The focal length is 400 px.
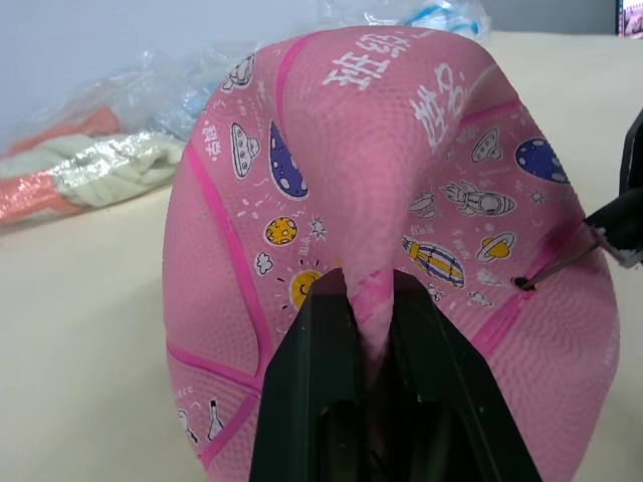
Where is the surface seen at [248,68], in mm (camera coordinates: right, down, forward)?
(-26, -58, 135)

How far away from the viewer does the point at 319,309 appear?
68 mm

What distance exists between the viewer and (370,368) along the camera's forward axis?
0.068 metres

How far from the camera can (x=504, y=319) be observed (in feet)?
0.374

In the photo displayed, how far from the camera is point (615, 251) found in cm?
12.4

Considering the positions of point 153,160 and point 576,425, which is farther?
point 153,160

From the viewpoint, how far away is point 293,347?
64mm

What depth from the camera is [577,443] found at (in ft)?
0.332

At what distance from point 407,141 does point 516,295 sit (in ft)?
0.231

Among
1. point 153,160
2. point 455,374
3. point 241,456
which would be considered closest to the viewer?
point 455,374

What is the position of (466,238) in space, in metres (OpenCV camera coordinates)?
(0.049, 0.000, 0.136)

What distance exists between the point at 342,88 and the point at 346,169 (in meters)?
0.024

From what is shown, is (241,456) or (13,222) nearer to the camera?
(241,456)

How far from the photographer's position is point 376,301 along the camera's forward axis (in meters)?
0.068

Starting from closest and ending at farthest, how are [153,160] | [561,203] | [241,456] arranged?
[241,456], [561,203], [153,160]

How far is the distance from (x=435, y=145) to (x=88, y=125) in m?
0.512

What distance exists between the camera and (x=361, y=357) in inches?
2.62

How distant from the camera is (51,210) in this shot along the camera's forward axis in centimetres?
39.4

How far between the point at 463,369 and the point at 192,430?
0.083 meters

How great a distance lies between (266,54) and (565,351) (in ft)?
0.412

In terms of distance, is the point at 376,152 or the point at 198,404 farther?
the point at 198,404

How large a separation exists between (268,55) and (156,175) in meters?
0.312

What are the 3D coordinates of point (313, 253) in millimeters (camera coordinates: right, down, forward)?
(-3, 4, 121)
